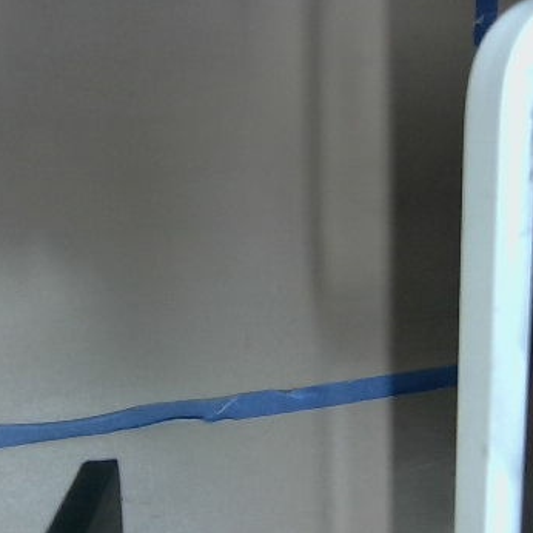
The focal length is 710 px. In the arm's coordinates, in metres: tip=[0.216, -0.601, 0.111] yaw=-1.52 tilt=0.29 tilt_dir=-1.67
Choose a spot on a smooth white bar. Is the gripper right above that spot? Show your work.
Smooth white bar: pixel (499, 278)
Spot straight below the gripper: (214, 326)
Error right in the image ≈ 0.019 m
Error up in the image ≈ 0.053 m
Image right, in the arm's axes = (cos(yaw), sin(yaw)) = (cos(-1.52), sin(-1.52)) = (0.051, -0.999)
Image up, in the arm's axes = (-sin(yaw), cos(yaw)) = (0.999, 0.051)
Move = error right · image right + error up · image up = 0.019 · (0.051, -0.999) + 0.053 · (0.999, 0.051) = (0.054, -0.016) m
Goal = tip + move = (0.216, -0.601) + (0.054, -0.016) = (0.270, -0.617) m
Length of the move = √(0.054² + (-0.016)²) = 0.056 m
Lined up (within 0.02 m)? 0.056 ≥ 0.02, so no
